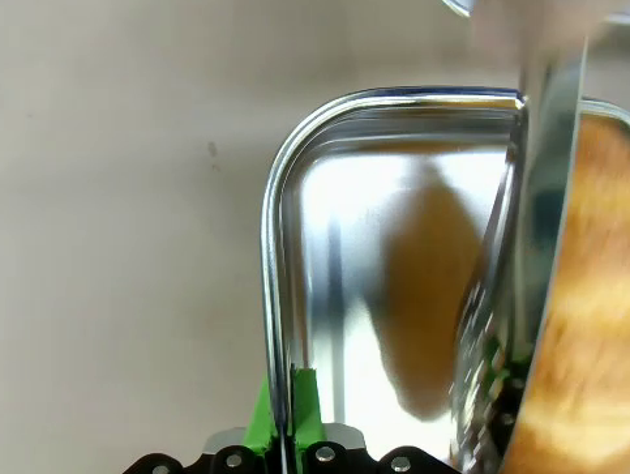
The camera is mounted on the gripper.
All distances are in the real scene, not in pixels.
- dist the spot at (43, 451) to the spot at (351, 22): 42.2 centimetres
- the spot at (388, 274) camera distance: 32.7 centimetres
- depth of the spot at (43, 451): 31.9 centimetres
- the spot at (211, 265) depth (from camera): 32.8 centimetres
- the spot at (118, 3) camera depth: 30.8 centimetres
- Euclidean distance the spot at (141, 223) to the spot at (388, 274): 17.8 centimetres
